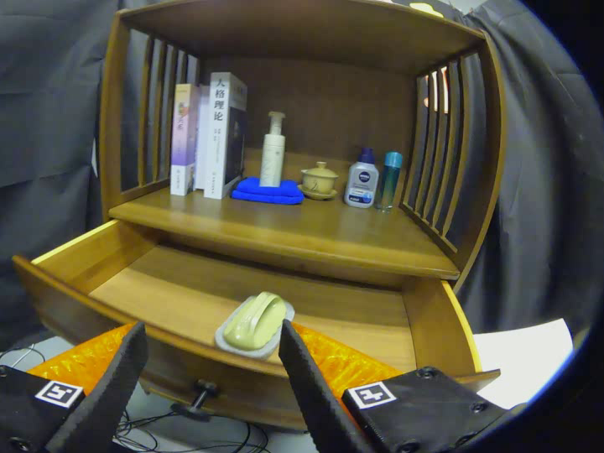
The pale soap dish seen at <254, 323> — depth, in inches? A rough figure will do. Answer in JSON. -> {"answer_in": 12}
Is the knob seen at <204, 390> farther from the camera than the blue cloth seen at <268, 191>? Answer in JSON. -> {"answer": false}
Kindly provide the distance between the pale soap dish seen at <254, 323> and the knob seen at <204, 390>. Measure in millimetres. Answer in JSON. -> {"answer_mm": 118}
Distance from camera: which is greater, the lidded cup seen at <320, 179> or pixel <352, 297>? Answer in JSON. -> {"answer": "lidded cup seen at <320, 179>"}
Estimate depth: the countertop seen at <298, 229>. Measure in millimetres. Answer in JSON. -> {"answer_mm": 398}
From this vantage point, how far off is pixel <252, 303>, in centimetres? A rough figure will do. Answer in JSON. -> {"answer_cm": 33}
